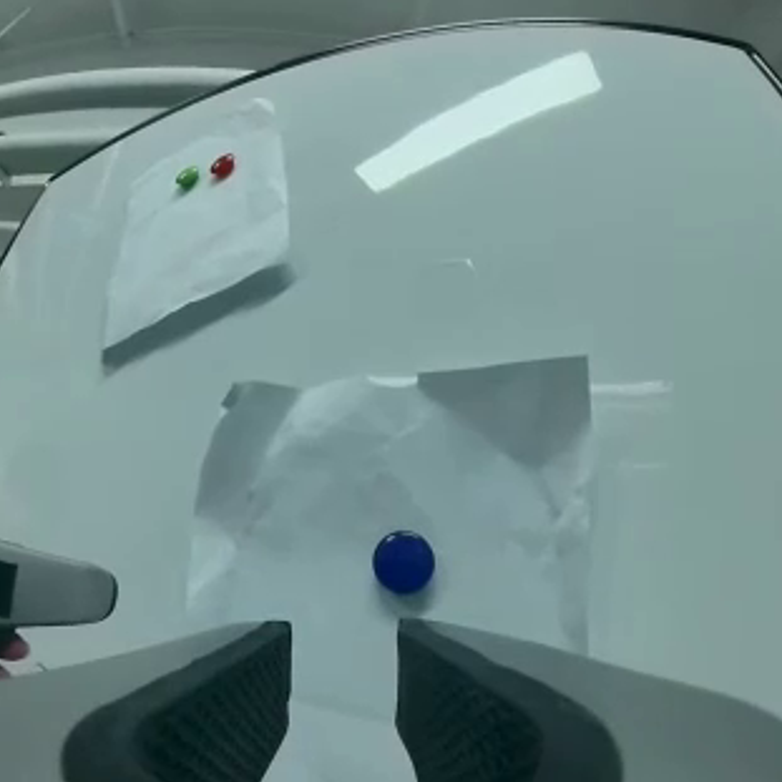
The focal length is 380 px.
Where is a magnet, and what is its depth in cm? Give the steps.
Position in the image: (403, 564)
Endpoints: (403, 531), (403, 594)
Apparent size = 594 − 531 = 63 px
Physical size ≈ 3.0 cm
Distance = focal length × physical size ÷ apparent size = 380 × 3.0 ÷ 63 = 18.1 cm
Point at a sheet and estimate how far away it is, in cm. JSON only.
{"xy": [403, 458], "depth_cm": 19.1}
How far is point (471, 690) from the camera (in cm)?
6.4
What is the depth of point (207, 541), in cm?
21.9
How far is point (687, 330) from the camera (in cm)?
16.1
